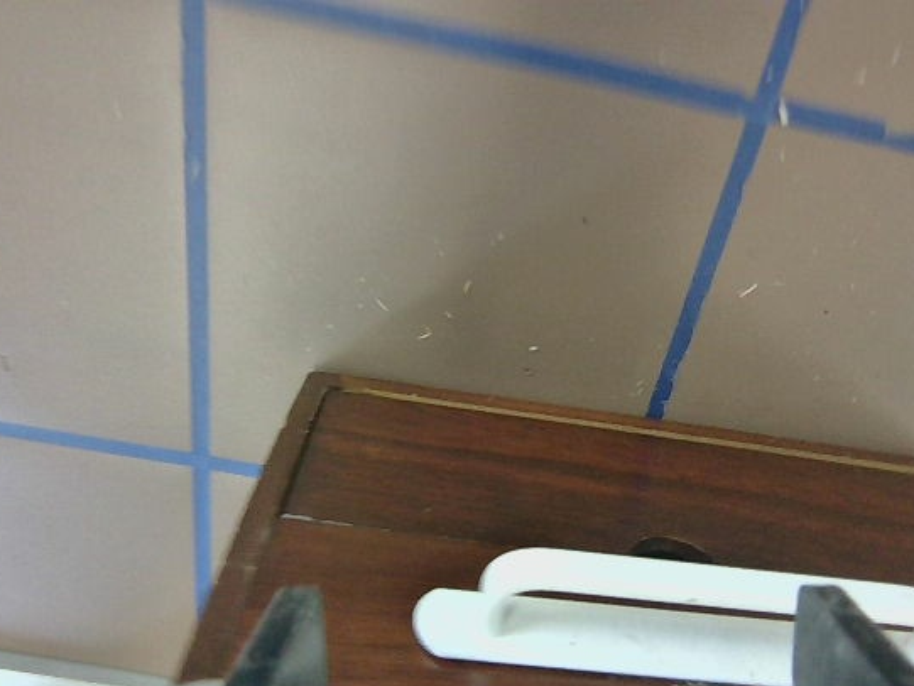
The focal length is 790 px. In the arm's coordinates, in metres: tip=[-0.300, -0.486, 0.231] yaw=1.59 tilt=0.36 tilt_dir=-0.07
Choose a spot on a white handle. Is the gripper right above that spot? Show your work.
White handle: pixel (490, 624)
Where the gripper would land: (550, 209)
Error right in the image ≈ -0.022 m
Error up in the image ≈ -0.087 m
Image right, in the arm's axes = (cos(yaw), sin(yaw)) = (cos(1.59), sin(1.59)) = (-0.019, 1.000)
Image up, in the arm's axes = (-sin(yaw), cos(yaw)) = (-1.000, -0.019)
Move = error right × image right + error up × image up = -0.022 × (-0.019, 1.000) + (-0.087) × (-1.000, -0.019) = (0.087, -0.020) m
New position = tip + move = (-0.300, -0.486) + (0.087, -0.020) = (-0.213, -0.506) m
Distance to move = √(0.087² + (-0.020)²) = 0.089 m
Lined up (within 0.02 m)? 0.089 ≥ 0.02, so no
